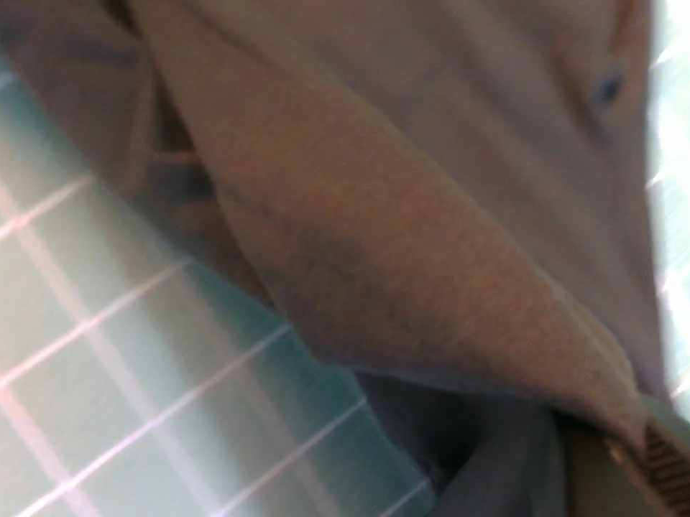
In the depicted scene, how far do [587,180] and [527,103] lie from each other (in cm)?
4.6

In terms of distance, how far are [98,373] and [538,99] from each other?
22.2cm

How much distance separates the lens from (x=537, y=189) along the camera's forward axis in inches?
11.58

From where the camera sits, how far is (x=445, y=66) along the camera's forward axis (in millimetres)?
285

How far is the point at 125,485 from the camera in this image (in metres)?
0.263

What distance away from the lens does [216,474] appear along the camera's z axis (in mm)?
272

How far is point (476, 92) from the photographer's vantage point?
288 millimetres

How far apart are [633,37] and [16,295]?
0.958ft

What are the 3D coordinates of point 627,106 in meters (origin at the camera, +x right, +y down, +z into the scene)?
(0.132, -0.071, 0.305)

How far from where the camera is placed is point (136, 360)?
26.6 centimetres

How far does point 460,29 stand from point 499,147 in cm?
5.4

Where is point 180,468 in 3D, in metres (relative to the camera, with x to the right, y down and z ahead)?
(-0.068, 0.087, 0.269)

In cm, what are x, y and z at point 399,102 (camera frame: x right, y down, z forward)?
(2.3, -6.6, 27.8)

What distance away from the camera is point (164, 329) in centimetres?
26.8

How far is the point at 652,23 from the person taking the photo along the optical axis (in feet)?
1.016

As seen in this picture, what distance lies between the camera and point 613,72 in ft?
0.993

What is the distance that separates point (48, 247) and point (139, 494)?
0.105 m
